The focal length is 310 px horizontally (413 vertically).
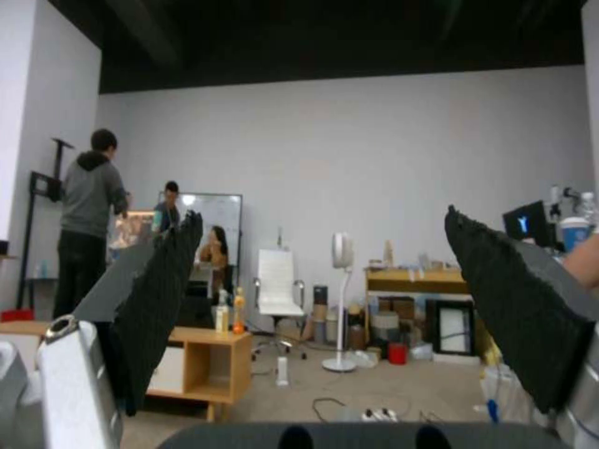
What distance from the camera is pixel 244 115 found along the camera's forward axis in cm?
508.3

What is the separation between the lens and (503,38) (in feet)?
15.069

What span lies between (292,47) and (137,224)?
319.9 cm

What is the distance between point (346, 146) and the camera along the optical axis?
4804 millimetres

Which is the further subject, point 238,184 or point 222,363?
point 238,184

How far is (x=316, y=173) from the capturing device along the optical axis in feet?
15.818

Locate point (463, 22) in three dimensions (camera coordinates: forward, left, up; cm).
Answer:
(466.9, -247.4, 225.6)

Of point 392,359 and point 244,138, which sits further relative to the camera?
point 244,138

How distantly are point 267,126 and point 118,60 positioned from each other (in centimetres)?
283.9

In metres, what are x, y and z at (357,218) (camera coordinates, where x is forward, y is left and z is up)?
(4.638, -0.853, 0.020)

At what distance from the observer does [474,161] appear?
4493 mm

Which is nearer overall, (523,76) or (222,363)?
(222,363)

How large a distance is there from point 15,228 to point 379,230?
447.1 cm

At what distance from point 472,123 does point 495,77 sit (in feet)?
2.127

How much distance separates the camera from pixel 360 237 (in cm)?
458.7

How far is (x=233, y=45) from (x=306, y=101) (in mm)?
1465

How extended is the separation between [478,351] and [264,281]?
2.425 m

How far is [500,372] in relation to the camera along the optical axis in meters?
1.696

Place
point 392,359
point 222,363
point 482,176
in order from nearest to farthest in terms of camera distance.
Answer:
point 222,363
point 392,359
point 482,176

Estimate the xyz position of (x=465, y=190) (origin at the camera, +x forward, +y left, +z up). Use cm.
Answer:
(446.2, -238.8, 32.3)

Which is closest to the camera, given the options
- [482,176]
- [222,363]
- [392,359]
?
[222,363]

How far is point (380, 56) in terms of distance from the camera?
189.36 inches

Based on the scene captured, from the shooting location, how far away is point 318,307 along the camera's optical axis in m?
4.085
